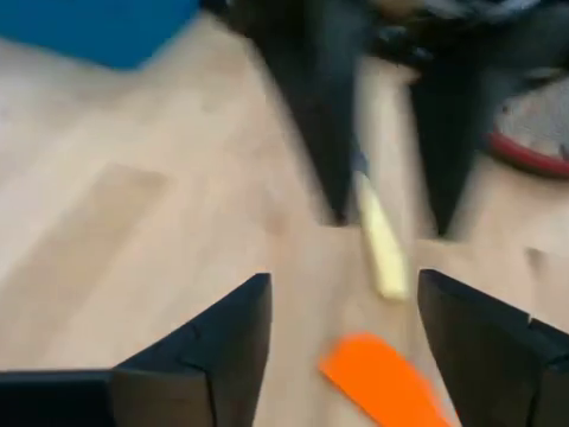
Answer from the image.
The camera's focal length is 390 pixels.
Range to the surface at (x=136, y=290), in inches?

9.1 inches from the camera.

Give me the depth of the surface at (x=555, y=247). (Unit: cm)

The depth is 29.6 centimeters.

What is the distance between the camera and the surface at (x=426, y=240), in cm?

I'd say 28.4 centimeters.

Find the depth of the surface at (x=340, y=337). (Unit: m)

Somewhere near 0.225 meters.

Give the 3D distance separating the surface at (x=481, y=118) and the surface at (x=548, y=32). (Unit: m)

Around 0.033 meters.

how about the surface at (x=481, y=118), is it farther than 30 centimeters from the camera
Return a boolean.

False

